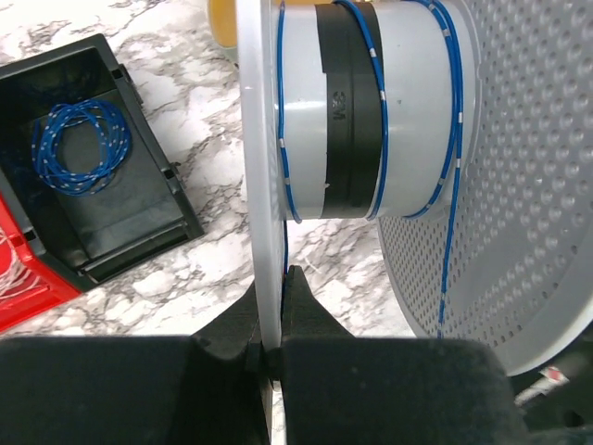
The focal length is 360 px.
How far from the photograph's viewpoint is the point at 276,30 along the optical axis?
10.7 centimetres

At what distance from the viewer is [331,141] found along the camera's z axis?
0.110 metres

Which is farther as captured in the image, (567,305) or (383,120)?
(383,120)

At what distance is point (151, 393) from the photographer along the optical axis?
0.099ft

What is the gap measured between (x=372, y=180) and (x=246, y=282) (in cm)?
29.0

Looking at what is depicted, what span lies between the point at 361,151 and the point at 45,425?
3.94 inches

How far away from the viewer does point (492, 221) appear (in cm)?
10.8

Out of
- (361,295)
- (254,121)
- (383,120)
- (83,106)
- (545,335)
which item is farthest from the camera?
(361,295)

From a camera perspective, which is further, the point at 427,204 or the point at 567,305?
the point at 427,204

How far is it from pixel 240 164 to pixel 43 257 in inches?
7.69

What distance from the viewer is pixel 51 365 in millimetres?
32

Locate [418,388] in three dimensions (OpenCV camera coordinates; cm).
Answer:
(1.0, 1.4, 3.0)

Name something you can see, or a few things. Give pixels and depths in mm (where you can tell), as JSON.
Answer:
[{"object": "cable", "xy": [447, 167]}, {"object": "blue coil", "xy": [78, 147], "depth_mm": 348}]

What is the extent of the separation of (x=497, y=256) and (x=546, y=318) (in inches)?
0.96

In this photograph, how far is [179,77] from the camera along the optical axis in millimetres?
374

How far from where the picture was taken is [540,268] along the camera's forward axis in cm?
8.8

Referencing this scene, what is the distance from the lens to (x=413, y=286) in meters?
0.165

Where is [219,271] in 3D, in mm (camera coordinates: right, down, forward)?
(-84, 46, 379)
